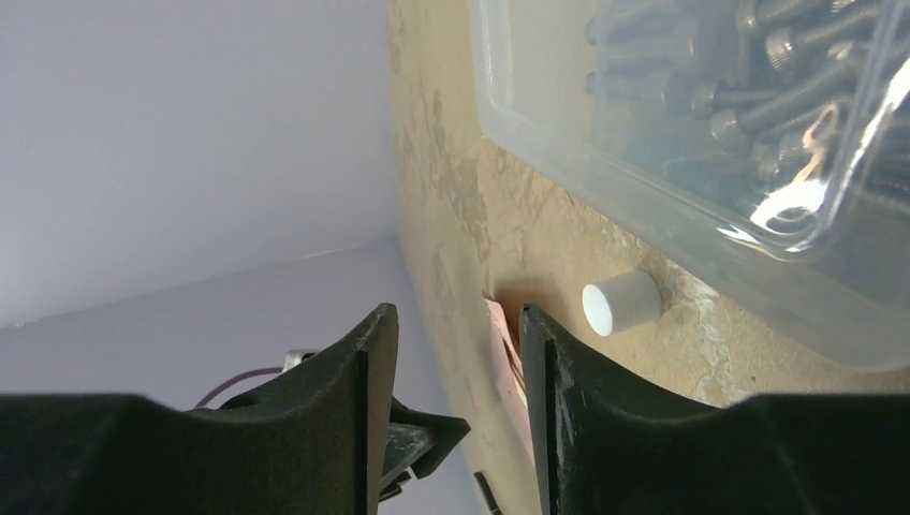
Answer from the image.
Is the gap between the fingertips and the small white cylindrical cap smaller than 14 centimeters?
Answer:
Yes
